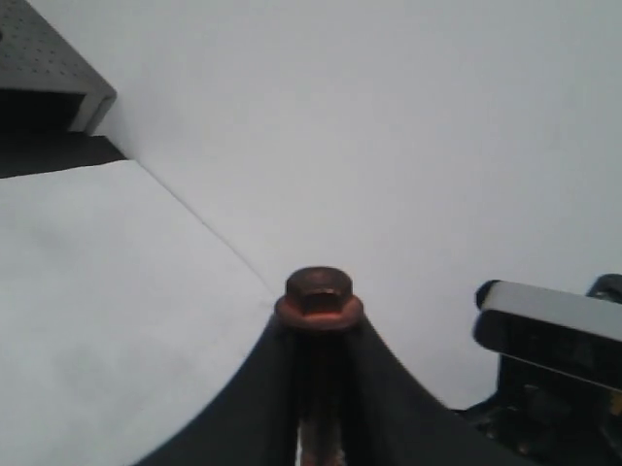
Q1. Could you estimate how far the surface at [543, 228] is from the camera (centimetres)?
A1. ~58.5cm

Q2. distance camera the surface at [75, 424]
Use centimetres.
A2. ~39.2cm

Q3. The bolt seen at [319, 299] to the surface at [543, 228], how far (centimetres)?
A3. ~55.8cm

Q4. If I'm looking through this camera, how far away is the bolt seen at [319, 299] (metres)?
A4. ~0.102m

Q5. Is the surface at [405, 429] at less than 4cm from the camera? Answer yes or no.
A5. no

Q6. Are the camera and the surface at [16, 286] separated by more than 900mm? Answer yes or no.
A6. no

